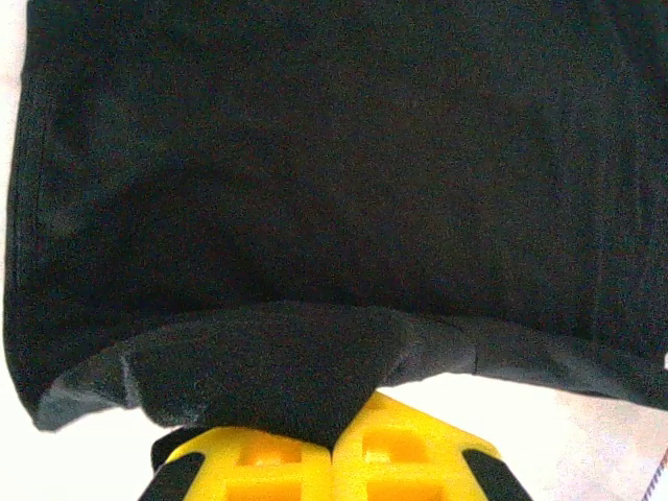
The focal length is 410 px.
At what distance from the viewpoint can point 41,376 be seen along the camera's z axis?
181 millimetres

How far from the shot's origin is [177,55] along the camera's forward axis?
0.614 ft

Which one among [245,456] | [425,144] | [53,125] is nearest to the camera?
[245,456]

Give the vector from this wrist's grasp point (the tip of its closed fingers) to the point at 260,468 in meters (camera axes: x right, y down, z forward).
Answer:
(-0.011, -0.003, -0.033)

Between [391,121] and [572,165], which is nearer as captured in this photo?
[391,121]

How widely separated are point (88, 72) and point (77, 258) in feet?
0.268

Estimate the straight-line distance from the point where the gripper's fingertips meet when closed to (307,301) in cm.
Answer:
15.9

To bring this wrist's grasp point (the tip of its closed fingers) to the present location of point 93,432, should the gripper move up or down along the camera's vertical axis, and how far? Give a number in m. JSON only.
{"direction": "down", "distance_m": 0.059}

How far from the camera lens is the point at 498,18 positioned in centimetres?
26.9

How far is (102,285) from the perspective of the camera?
0.642ft

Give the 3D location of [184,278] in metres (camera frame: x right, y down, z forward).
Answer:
(-0.075, 0.014, 0.213)

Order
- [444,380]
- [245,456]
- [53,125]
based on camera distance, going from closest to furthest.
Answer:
[245,456], [53,125], [444,380]

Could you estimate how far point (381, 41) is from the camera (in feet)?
0.764

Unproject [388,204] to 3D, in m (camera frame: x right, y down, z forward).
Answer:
(0.039, -0.031, 0.263)

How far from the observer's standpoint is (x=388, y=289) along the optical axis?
279 mm

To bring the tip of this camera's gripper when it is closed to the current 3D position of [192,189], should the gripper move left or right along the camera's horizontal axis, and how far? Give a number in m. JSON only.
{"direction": "left", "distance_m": 0.068}

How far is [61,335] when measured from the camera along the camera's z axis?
0.611ft

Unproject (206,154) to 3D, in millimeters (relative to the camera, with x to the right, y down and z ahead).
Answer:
(-60, -48, 203)

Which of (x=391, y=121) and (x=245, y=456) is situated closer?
(x=245, y=456)

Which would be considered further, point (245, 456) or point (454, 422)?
point (454, 422)

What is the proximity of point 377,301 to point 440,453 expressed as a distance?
21.6 cm

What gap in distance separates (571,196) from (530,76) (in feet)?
0.383

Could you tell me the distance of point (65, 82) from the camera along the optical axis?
0.559ft

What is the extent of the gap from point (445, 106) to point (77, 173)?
0.214 metres

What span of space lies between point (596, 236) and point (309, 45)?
0.328 metres

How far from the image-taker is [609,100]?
0.344 meters

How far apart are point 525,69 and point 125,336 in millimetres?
309
